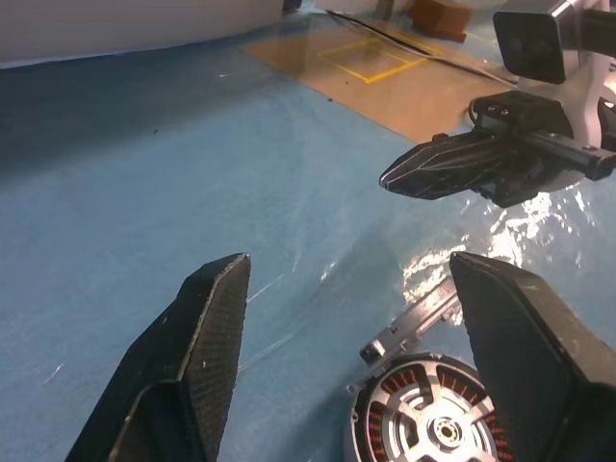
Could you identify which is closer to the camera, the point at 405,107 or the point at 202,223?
the point at 202,223

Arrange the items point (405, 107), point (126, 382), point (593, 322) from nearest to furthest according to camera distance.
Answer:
point (126, 382)
point (593, 322)
point (405, 107)

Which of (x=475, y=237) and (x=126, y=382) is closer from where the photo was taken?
(x=126, y=382)

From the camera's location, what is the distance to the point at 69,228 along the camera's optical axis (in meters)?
0.291

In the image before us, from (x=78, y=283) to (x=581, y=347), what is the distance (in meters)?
0.282

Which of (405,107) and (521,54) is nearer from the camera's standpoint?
(521,54)

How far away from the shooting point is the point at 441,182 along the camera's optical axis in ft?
0.671

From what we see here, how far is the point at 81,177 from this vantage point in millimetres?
336

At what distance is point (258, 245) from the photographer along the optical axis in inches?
12.13

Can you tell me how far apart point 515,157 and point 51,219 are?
1.092ft

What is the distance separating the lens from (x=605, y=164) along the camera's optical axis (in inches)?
7.34

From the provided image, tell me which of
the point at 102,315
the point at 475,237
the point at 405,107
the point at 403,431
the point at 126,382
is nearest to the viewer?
the point at 126,382

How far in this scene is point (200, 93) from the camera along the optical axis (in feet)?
1.604

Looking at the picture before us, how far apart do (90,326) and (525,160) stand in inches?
10.94

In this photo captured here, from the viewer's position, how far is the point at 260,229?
32.3 cm

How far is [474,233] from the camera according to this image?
14.36 inches

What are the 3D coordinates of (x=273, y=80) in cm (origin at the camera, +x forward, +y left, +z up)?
(55.2, 5.2, 22.7)

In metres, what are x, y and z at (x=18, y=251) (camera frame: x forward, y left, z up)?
(0.267, 0.209, -0.013)

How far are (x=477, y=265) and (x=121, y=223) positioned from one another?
0.286 meters

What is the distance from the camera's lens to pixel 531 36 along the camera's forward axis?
7.53 inches

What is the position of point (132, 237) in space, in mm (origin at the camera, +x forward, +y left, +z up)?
(294, 139, -3)

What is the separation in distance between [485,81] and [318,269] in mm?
602

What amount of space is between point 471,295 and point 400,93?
552 millimetres
